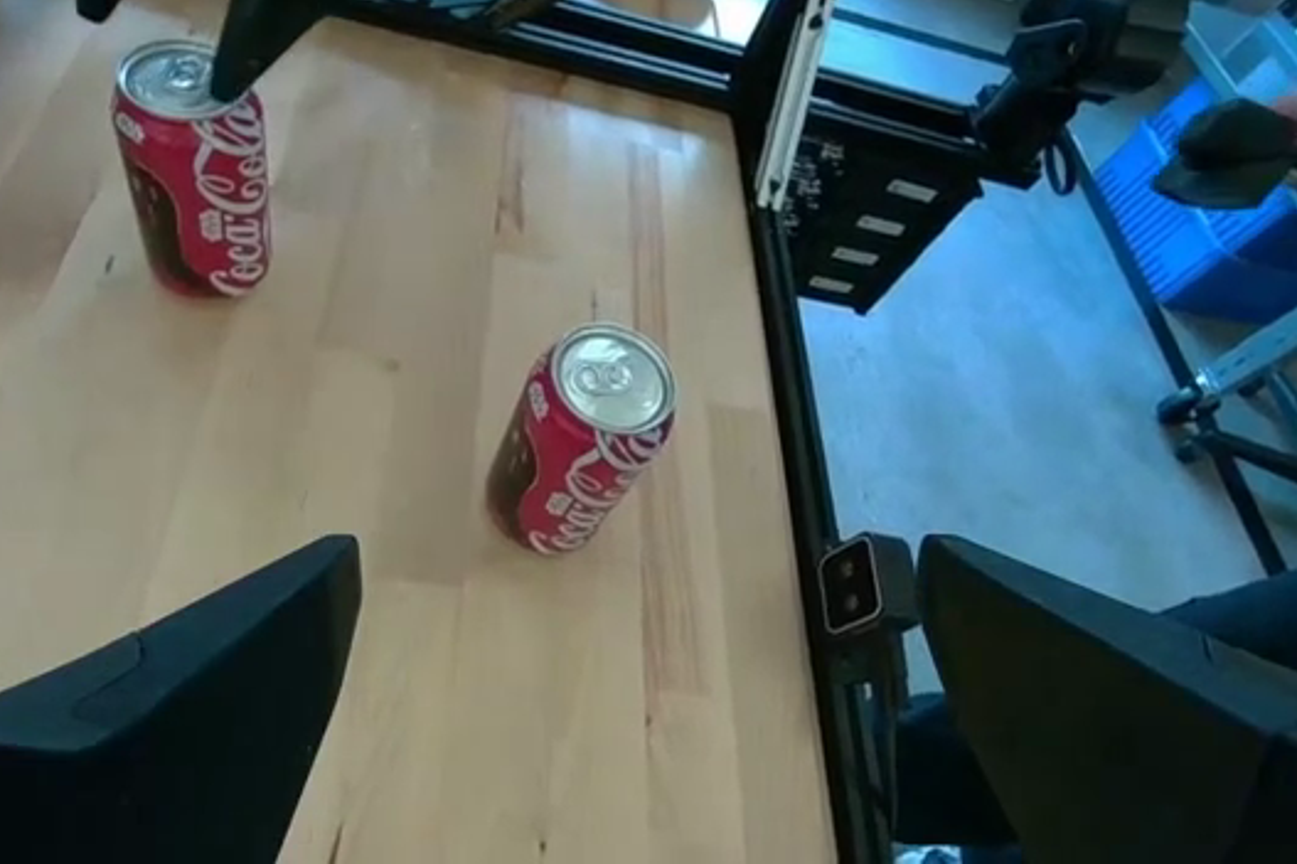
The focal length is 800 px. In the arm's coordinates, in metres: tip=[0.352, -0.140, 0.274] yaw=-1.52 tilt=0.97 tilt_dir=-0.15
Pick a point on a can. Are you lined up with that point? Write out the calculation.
Can: pixel (190, 139)
Spot straight below the gripper: (394, 834)
Offset right in the image ≈ -0.132 m
Offset up in the image ≈ 0.254 m
Image right, in the arm's axes = (cos(yaw), sin(yaw)) = (cos(-1.52), sin(-1.52)) = (0.051, -0.999)
Image up, in the arm's axes = (-sin(yaw), cos(yaw)) = (0.999, 0.051)
Move = offset right × image right + offset up × image up = -0.132 × (0.051, -0.999) + 0.254 × (0.999, 0.051) = (0.247, 0.145) m
Target = tip + move = (0.352, -0.140) + (0.247, 0.145) = (0.599, 0.005) m
Length of the move = √(0.247² + 0.145²) = 0.286 m
Lined up (within 0.02 m)? 0.286 ≥ 0.02, so no
